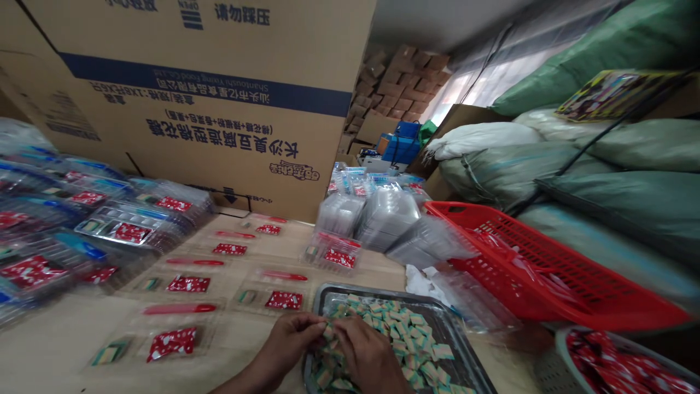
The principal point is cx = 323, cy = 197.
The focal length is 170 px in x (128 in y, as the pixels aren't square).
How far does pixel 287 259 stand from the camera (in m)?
0.467

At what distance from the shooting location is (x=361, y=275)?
44.5 centimetres

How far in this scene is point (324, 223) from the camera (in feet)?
1.653

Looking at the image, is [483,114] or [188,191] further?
[483,114]

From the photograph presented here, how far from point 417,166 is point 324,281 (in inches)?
57.84

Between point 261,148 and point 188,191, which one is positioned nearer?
point 261,148

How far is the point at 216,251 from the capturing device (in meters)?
0.458

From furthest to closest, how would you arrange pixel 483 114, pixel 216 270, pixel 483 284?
pixel 483 114 > pixel 483 284 > pixel 216 270

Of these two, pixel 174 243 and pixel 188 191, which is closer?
pixel 174 243

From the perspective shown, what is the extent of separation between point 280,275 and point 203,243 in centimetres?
24.6

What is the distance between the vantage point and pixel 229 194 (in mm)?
597

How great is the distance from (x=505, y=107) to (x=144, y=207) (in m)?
1.604

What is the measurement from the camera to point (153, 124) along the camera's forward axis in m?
0.441

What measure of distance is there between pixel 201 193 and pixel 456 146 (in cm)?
130.3

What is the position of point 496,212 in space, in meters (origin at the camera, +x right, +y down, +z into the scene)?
(0.683, 0.078, 0.683)

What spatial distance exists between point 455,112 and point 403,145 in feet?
1.452

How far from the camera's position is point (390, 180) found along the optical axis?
0.886 m

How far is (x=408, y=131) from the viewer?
1.559 m

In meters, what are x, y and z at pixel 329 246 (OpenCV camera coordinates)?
(0.017, 0.171, 0.462)

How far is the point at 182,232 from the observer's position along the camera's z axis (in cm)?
46.1

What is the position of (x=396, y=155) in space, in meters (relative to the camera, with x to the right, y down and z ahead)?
(0.667, -0.502, 1.566)

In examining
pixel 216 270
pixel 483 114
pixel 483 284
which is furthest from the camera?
pixel 483 114

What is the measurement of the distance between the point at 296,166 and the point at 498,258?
0.572 meters
